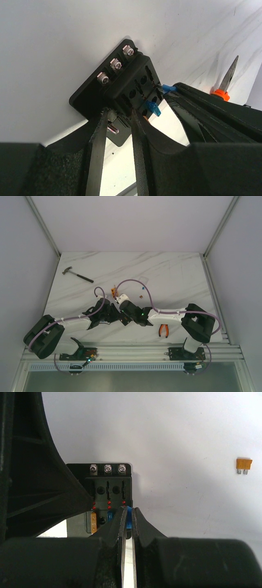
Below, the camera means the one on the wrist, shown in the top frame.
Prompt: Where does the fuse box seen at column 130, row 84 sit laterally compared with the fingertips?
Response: It comes to 1.5 cm to the right.

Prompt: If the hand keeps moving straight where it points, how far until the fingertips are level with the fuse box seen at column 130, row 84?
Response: About 0.9 cm.

